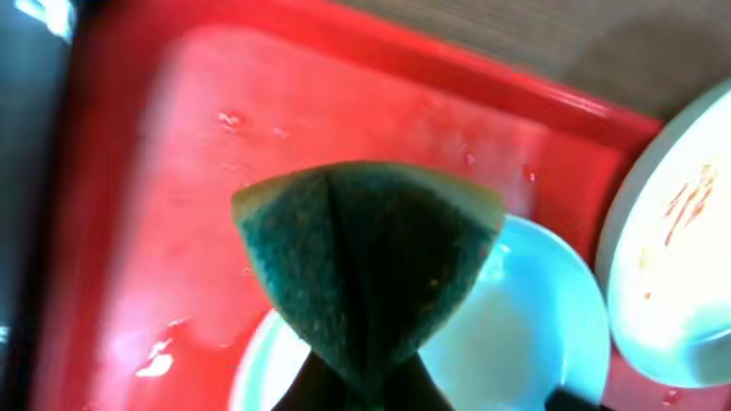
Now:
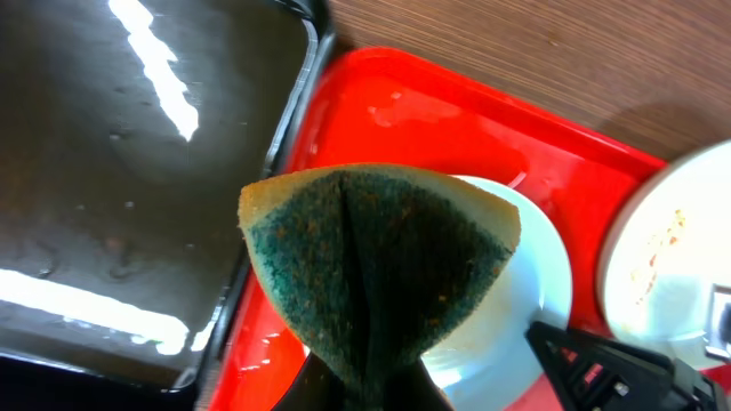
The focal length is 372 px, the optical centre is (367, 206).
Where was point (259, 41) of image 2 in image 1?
out of view
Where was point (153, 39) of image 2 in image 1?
out of view
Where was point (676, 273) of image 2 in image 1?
[679, 272]
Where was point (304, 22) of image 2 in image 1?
out of view
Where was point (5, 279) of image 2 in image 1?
out of view
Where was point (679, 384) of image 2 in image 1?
out of view
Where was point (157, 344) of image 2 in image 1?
out of view
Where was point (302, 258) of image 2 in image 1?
on the gripper
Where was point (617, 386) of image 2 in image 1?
out of view
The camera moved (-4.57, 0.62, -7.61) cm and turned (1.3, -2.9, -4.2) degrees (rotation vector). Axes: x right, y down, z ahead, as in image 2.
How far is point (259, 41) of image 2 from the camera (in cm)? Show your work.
Match in image 1: out of view, so can't triangulate
Depth by eye ≈ 21.3 cm
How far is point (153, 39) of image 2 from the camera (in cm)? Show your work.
Match in image 1: out of view, so can't triangulate
Depth by eye ≈ 20.4 cm
